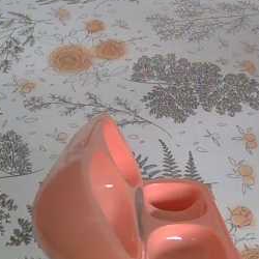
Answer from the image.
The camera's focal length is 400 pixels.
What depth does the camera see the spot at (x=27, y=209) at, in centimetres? The spot at (x=27, y=209) sits 30.6 centimetres from the camera.
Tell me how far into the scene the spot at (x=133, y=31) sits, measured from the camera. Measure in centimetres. The camera is separated from the spot at (x=133, y=31) by 43.9 centimetres.
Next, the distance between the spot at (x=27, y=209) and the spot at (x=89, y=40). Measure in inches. The segment joining the spot at (x=27, y=209) and the spot at (x=89, y=40) has a length of 7.7 inches.
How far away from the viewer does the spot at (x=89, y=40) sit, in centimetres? The spot at (x=89, y=40) is at a depth of 42.6 centimetres.
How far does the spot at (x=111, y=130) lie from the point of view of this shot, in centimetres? In camera coordinates, the spot at (x=111, y=130) has a depth of 8.6 centimetres.
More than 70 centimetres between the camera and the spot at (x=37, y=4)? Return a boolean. False
